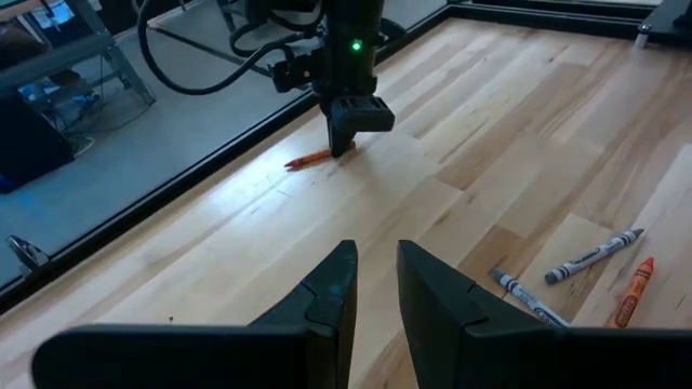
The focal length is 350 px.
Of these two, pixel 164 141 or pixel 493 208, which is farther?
pixel 164 141

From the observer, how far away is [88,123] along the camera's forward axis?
9.121 ft

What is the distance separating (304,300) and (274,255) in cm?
28.9

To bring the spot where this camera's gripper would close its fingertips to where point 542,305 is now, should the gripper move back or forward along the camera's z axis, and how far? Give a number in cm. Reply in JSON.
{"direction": "forward", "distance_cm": 14.7}

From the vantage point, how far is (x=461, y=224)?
327 mm

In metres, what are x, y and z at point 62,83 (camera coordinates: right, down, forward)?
(-2.174, -0.865, 2.633)

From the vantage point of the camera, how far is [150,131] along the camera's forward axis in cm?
249.4

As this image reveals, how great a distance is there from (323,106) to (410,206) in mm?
140

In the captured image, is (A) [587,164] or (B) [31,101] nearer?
(A) [587,164]

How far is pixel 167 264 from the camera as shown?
0.365 meters

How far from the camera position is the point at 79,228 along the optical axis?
1.873 meters

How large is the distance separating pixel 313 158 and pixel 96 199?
214.8 cm

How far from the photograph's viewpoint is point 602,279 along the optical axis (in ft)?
0.870

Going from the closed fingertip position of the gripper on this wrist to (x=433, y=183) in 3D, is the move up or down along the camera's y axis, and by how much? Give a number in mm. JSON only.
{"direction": "up", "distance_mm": 34}

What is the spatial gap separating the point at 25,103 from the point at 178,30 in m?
2.362

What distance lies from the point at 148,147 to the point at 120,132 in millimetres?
454

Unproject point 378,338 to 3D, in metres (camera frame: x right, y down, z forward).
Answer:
(0.024, 0.109, 0.268)

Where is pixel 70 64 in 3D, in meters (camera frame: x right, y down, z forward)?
(-1.947, -0.935, 2.431)

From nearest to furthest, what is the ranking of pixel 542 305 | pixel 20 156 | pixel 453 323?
pixel 453 323 → pixel 542 305 → pixel 20 156

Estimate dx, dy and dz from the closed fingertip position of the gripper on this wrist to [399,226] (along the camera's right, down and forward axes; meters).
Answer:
(0.040, 0.009, 0.231)

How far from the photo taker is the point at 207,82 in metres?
2.891

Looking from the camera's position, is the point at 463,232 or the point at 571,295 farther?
the point at 463,232

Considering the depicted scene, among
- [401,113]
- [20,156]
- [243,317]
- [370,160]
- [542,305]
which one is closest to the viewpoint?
[542,305]

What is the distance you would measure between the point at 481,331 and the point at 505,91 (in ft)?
1.557

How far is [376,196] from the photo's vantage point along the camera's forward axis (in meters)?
0.375

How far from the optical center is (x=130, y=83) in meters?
2.776

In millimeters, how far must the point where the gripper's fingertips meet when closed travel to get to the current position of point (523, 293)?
207
